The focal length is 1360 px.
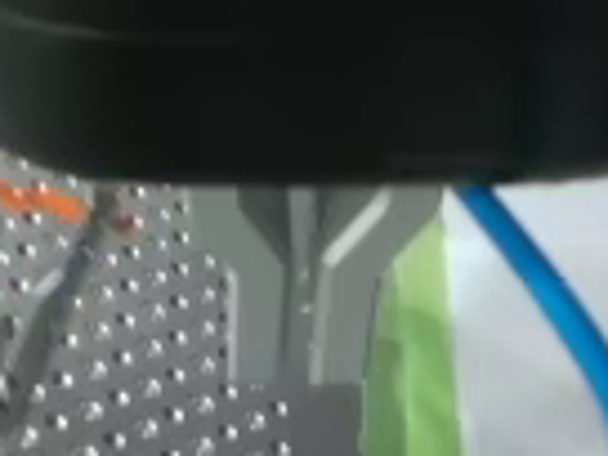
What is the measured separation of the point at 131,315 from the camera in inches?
19.05

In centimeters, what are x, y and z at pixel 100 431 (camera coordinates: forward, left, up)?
(43.2, 6.5, -6.6)

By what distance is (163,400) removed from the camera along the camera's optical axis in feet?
1.50

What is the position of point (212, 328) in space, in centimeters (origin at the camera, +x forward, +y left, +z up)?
(49.9, 3.4, -3.7)

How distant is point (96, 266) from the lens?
496 mm

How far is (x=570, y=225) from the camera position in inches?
27.80

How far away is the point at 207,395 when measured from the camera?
1.540ft

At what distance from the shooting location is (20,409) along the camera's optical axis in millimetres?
265

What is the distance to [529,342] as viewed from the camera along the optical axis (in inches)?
23.64

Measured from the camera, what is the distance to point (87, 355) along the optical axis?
45.8 cm

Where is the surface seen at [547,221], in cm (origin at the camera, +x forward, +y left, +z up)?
(69.8, -12.2, 0.3)

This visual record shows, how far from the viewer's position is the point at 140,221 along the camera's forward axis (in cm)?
53.1
